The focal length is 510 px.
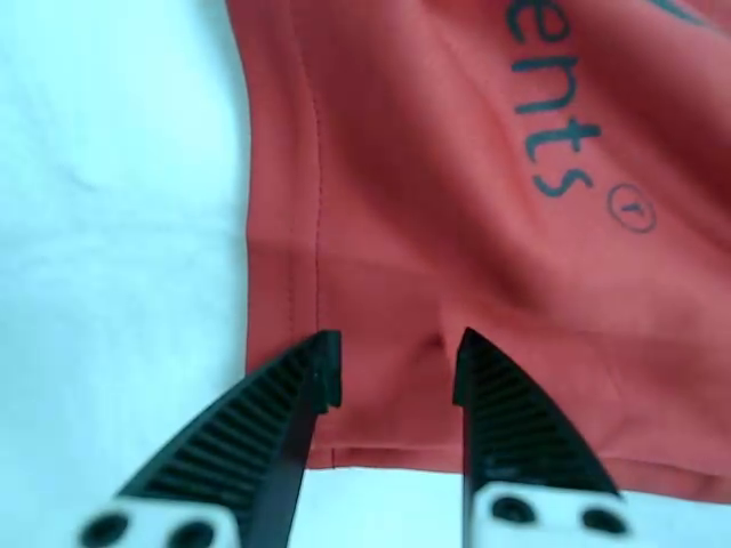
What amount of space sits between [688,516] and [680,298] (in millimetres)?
69

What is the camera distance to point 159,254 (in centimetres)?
13.8

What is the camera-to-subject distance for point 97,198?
0.442 feet

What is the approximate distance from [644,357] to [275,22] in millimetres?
130

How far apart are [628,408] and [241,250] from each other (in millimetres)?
117

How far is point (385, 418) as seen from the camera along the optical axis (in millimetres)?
142

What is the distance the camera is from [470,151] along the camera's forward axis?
0.407 feet

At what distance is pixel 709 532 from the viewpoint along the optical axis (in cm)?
15.3

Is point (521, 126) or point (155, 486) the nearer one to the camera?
point (155, 486)

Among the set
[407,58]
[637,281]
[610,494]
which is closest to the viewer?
[610,494]

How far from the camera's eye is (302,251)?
13.2 centimetres

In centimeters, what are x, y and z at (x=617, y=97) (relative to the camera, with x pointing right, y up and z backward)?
(6.2, 4.4, -12.8)

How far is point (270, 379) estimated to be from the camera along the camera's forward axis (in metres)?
0.111

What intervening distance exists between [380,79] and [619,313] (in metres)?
0.088

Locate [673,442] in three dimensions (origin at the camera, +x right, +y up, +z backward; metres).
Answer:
(0.089, -0.049, -0.149)

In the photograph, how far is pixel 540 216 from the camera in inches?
5.27

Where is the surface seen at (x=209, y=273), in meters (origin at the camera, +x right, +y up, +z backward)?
(-0.042, 0.000, -0.138)

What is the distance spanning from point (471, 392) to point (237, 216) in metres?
0.073

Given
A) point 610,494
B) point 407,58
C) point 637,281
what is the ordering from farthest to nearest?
point 637,281, point 407,58, point 610,494

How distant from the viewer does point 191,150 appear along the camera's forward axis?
0.131m

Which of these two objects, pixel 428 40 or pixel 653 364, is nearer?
pixel 428 40

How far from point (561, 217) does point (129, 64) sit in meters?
0.115

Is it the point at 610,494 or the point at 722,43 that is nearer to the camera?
the point at 610,494
